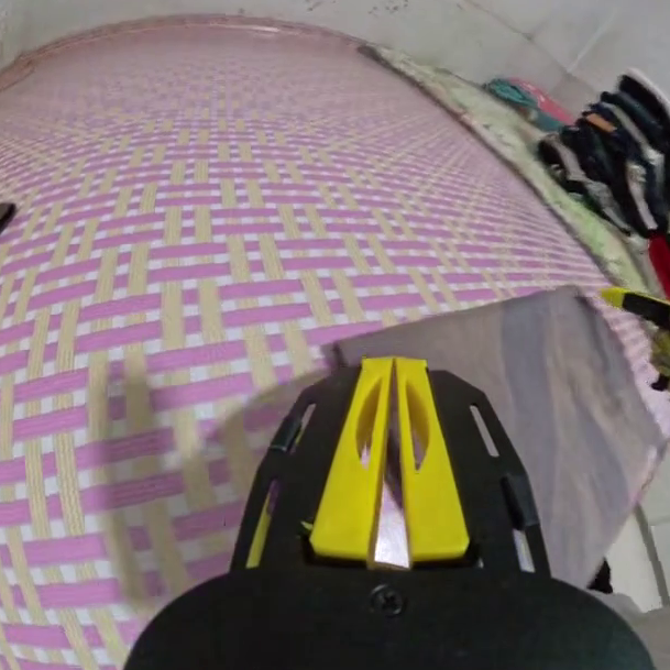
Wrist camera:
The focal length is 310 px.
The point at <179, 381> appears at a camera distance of 220 millimeters.
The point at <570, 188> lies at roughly 798 millimeters from the camera.
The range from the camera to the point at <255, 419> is 219 millimeters.
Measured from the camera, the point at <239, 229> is 326 millimeters away.
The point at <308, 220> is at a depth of 364 millimeters.
